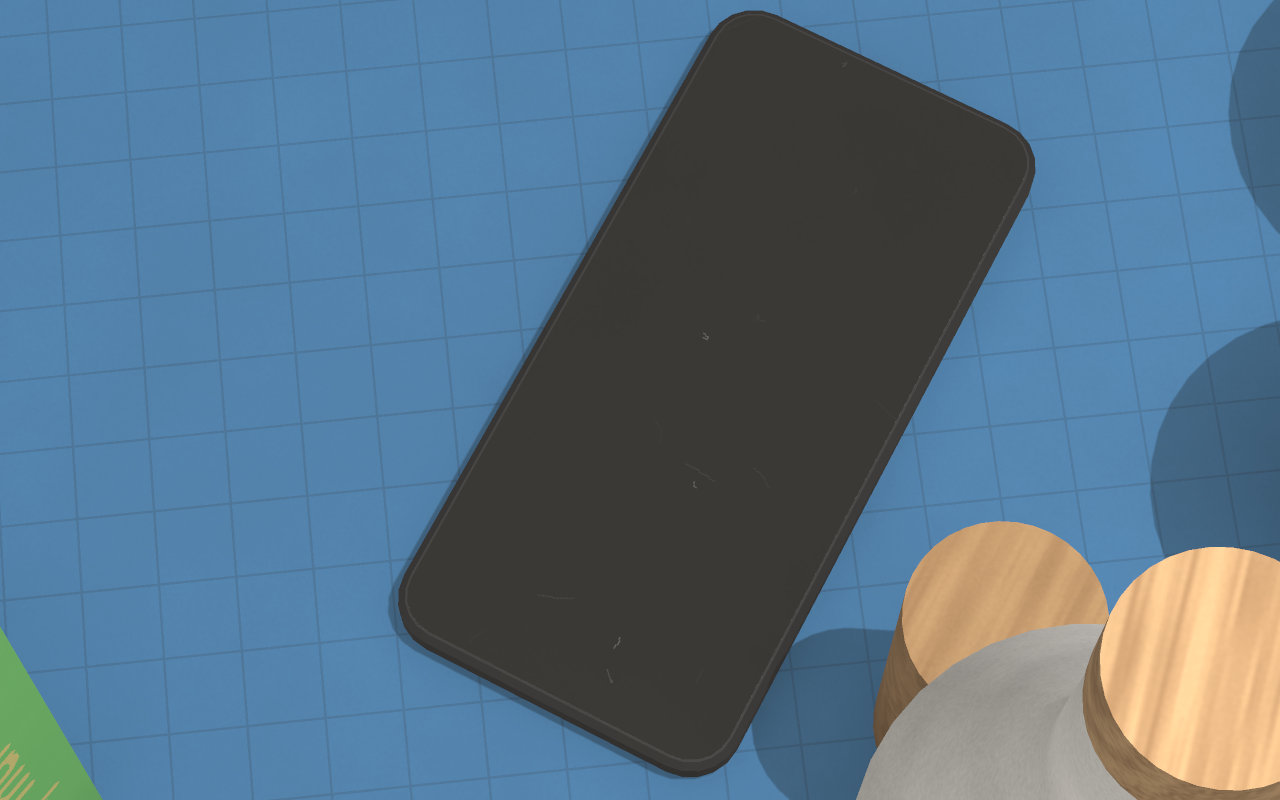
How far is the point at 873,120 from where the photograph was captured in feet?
2.53

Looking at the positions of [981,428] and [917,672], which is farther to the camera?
[981,428]

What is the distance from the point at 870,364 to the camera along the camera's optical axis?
75.2cm

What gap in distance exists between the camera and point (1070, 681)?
503 millimetres

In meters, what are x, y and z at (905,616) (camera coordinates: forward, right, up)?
(0.661, 0.049, -0.040)

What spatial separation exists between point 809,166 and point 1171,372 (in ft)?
0.29

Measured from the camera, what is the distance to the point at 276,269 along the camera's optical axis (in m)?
0.77

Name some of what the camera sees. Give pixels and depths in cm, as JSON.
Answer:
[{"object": "phone", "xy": [717, 393], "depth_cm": 75.0}]

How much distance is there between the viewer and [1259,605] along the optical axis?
431 mm

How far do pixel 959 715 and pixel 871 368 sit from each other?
23.5 cm

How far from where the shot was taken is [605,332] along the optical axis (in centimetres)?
75.4

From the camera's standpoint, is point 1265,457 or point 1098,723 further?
point 1265,457

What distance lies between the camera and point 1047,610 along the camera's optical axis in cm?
66.2

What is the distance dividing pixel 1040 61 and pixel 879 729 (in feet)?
0.52

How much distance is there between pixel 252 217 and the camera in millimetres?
771

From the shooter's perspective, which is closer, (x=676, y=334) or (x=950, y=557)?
(x=950, y=557)

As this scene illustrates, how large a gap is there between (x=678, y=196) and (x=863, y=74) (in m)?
0.05

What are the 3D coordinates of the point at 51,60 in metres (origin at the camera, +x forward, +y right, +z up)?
(0.783, -0.128, 0.074)
